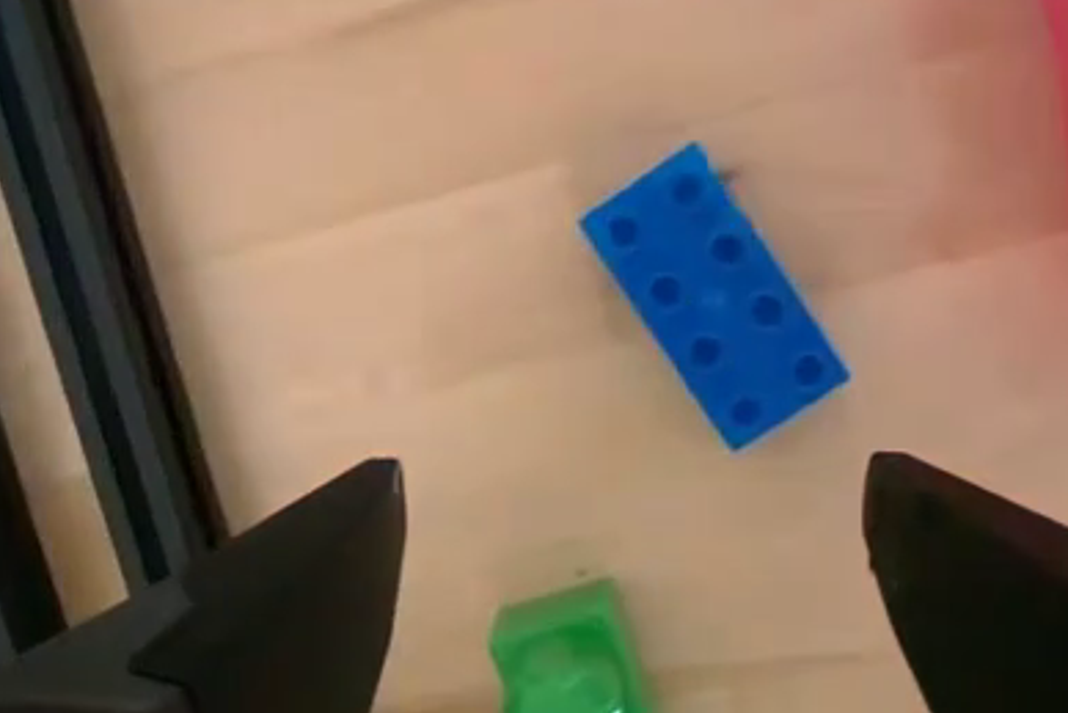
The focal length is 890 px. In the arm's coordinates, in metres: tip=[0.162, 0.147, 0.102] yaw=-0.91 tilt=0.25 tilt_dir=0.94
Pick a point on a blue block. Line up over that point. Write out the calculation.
Blue block: pixel (684, 254)
Spot straight below the gripper: (636, 366)
Gap right in the image ≈ 0.010 m
Gap up in the image ≈ 0.028 m
Image right, in the arm's axes = (cos(yaw), sin(yaw)) = (cos(-0.91), sin(-0.91)) = (0.614, -0.790)
Image up, in the arm's axes = (-sin(yaw), cos(yaw)) = (0.790, 0.614)
Move = gap right × image right + gap up × image up = 0.010 × (0.614, -0.790) + 0.028 × (0.790, 0.614) = (0.028, 0.009) m
Goal = tip + move = (0.162, 0.147) + (0.028, 0.009) = (0.190, 0.156) m
Distance to move = √(0.028² + 0.009²) = 0.029 m
Already lined up (within 0.02 m)? 0.029 ≥ 0.02, so no
